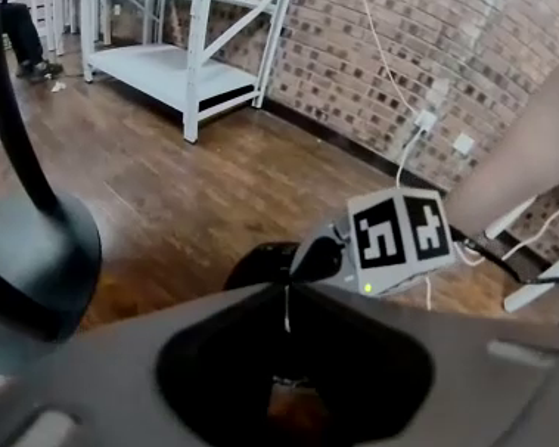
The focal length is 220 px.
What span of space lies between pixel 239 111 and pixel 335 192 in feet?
2.30

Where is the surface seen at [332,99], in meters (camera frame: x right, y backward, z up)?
(0.279, -1.006, 0.628)

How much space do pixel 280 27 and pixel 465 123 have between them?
3.349 ft

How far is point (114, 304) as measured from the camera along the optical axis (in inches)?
17.46

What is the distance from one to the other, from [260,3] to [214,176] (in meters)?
0.75

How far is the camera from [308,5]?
0.72m

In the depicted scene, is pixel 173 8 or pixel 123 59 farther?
pixel 173 8

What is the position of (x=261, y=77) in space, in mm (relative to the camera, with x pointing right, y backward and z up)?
(-99, -1041, 792)

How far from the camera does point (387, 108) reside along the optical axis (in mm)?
921

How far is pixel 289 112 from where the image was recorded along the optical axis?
44.78 inches

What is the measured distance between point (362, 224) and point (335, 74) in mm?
1052

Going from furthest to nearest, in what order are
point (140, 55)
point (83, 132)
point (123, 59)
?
point (140, 55) > point (123, 59) > point (83, 132)

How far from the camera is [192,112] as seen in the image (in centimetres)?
73.9

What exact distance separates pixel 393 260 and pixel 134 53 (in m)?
1.53

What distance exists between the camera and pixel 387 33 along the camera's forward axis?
69.0cm

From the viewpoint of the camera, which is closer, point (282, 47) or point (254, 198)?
point (254, 198)

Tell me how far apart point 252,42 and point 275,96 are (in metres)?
0.34

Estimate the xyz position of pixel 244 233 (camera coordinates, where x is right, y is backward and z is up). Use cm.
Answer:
(-10.5, -66.6, -3.2)

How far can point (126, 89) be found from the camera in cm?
95.2

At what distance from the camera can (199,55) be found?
57.2 centimetres

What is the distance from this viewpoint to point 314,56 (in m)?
0.89

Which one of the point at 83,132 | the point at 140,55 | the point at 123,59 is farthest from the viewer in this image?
the point at 140,55

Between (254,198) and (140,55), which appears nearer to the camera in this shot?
(254,198)
